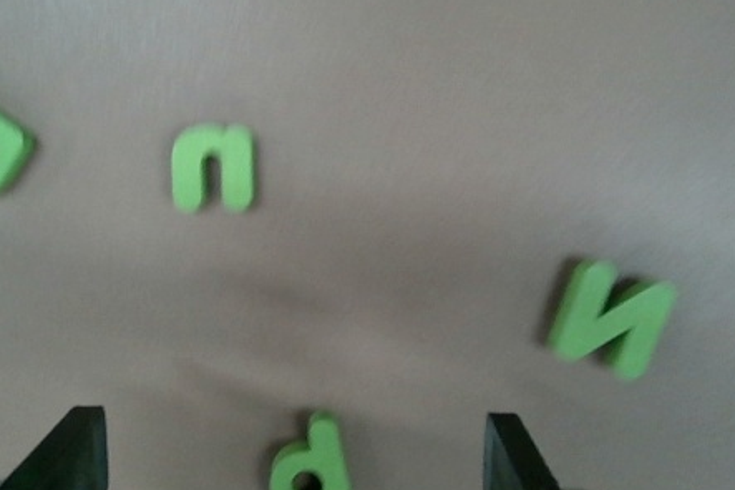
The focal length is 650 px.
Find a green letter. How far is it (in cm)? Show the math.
Pixel: (591, 321)
Edge pixels: (563, 302), (660, 336)
Size in pixels = √((660 − 563)² + (336 − 302)²) = 103 px
Actual size ≈ 3.2 cm
Distance from the camera = focal length × actual size ÷ size in pixels = 650 × 3.2 ÷ 103 = 20.2 cm
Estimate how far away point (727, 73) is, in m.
0.20
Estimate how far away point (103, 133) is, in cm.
19.5
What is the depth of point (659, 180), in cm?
20.2
